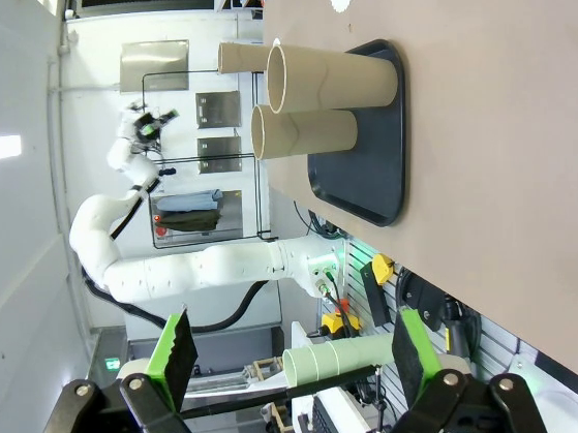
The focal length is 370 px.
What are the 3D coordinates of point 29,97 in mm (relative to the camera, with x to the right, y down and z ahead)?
(-2651, -1214, 3061)

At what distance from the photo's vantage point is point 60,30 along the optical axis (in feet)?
11.85

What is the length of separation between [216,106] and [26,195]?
229.2cm

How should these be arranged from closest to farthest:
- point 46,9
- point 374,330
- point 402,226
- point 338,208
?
point 402,226 → point 338,208 → point 374,330 → point 46,9

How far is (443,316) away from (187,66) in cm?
417.4

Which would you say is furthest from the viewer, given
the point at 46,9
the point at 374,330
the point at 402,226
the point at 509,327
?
the point at 46,9

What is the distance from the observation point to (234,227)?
14.380 feet

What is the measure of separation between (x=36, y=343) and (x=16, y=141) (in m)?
1.94

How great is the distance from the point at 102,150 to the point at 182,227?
1328 mm

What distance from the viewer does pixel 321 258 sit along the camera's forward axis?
1007 millimetres

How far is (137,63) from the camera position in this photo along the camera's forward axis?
3884mm

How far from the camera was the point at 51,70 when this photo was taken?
351.2 centimetres

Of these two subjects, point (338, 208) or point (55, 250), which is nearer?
point (338, 208)

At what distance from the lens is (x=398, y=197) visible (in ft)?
1.56

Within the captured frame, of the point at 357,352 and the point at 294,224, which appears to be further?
the point at 294,224

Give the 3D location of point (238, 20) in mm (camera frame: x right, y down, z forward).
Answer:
(-607, -2369, 4087)

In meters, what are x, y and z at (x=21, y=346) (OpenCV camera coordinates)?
(-2.347, 1.150, 2.565)

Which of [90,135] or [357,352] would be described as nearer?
[357,352]

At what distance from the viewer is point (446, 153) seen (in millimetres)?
392

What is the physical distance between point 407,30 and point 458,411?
44.9 centimetres

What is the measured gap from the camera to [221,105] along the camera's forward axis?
13.492ft

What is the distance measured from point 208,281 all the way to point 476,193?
28.87 inches

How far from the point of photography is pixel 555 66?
235mm
